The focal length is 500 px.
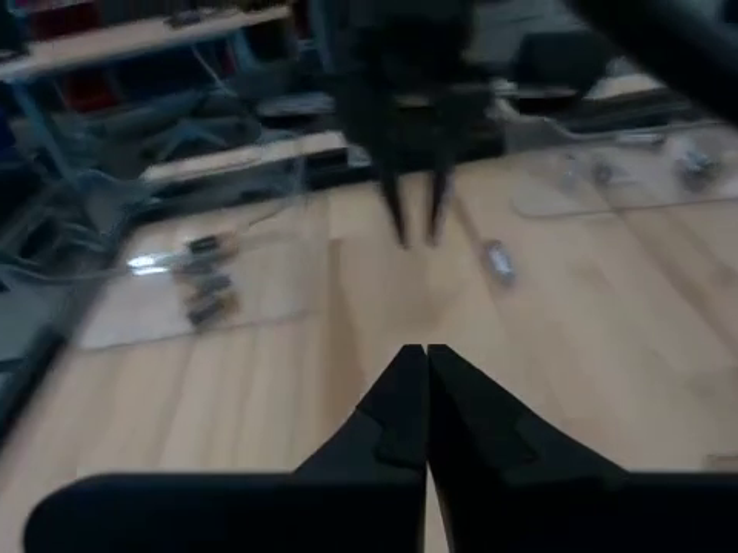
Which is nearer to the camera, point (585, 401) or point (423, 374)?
point (423, 374)

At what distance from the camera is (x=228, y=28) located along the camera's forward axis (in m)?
2.38

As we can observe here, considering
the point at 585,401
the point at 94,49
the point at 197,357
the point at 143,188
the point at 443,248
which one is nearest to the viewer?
the point at 585,401

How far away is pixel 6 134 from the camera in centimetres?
287.6

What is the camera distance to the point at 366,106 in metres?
0.24

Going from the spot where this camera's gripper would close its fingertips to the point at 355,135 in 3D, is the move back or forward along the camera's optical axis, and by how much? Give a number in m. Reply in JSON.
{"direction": "forward", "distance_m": 0.149}

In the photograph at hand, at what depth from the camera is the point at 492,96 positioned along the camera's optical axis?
0.24 metres

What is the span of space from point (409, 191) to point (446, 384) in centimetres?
48.6

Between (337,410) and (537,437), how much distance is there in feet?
0.95

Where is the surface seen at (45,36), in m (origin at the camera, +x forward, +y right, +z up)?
(2.973, -1.928, 1.434)

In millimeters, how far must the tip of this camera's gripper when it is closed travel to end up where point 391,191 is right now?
162

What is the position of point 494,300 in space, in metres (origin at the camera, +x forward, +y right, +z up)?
(0.403, 0.102, -0.019)

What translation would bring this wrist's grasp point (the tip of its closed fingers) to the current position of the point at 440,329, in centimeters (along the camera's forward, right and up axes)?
(27.8, 4.4, -2.1)

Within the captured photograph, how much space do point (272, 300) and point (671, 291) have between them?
32.8 centimetres

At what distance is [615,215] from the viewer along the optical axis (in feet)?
1.52

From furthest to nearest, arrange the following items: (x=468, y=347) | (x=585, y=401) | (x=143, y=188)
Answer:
1. (x=143, y=188)
2. (x=468, y=347)
3. (x=585, y=401)

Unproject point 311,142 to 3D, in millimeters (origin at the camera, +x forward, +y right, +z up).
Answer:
(706, -81, 190)

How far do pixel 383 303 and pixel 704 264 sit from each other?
10.27 inches

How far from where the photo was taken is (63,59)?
96.08 inches

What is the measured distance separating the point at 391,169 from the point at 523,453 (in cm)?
20.8

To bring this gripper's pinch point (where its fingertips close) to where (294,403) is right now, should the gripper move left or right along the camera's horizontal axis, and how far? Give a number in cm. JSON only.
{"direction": "left", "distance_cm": 6.5}

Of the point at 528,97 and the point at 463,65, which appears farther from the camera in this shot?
the point at 528,97

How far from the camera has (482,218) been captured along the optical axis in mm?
499

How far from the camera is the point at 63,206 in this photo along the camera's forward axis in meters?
0.50

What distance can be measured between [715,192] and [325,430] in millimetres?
420

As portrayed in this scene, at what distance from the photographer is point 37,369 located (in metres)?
0.42

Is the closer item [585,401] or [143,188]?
[585,401]
